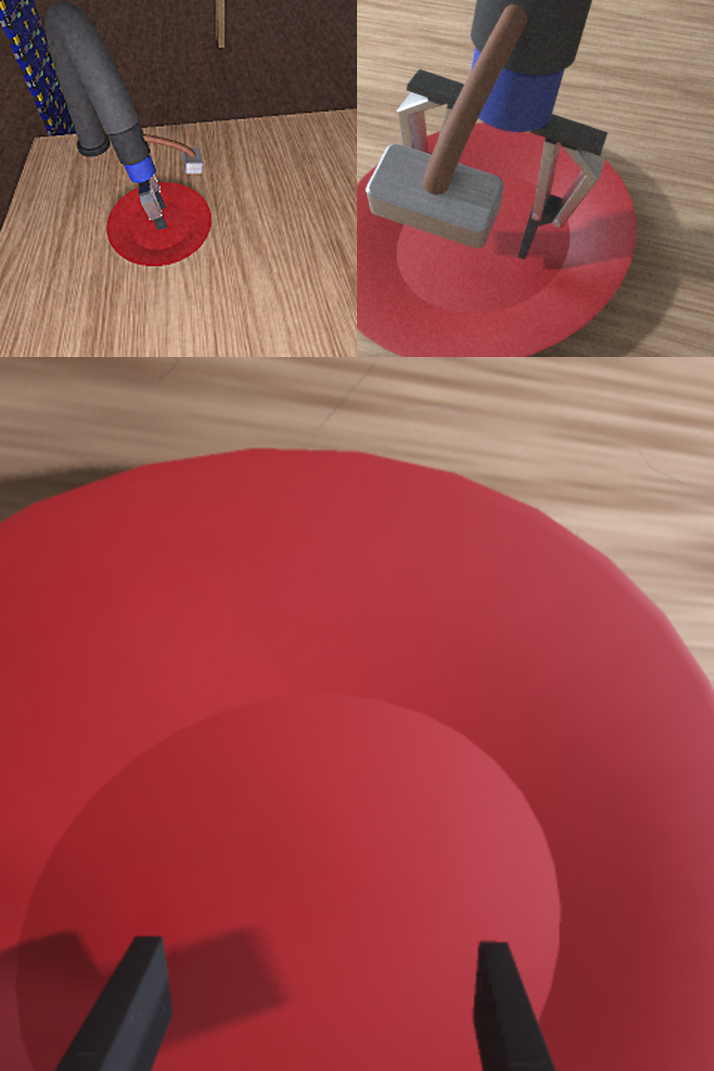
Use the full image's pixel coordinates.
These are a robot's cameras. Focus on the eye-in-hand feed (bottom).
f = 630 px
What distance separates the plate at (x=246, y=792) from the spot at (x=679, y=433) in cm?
around 13.9 cm
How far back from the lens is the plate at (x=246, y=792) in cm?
around 14.2 cm
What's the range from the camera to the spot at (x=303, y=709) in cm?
around 14.2 cm
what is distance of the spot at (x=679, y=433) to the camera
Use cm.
around 15.8 cm
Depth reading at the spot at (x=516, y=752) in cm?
around 15.5 cm
